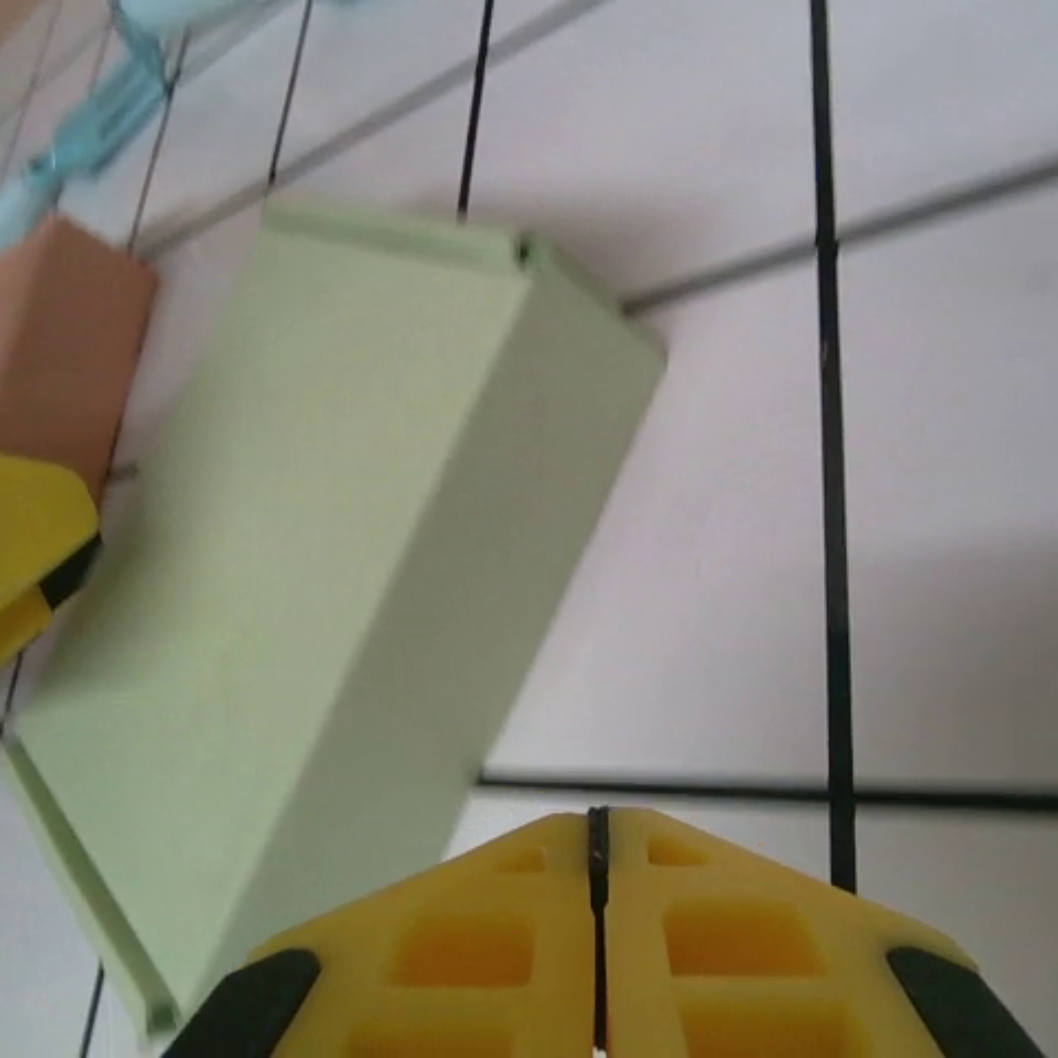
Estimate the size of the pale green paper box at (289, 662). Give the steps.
True size ≈ 15.0 cm
Endpoints: (126, 999), (499, 232)
Size in pixels = √((499 − 126)² + (999 − 232)²) = 853 px
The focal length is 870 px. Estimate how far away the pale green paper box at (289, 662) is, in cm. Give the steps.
Distance from the camera = focal length × true size ÷ size in pixels = 870 × 15.0 ÷ 853 = 15.3 cm
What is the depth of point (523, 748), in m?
0.170
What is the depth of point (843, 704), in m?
0.136
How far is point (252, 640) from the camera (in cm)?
16.6
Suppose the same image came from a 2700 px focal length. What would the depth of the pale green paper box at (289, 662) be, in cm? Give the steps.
Distance from the camera = focal length × true size ÷ size in pixels = 2700 × 15.0 ÷ 853 = 47.5 cm
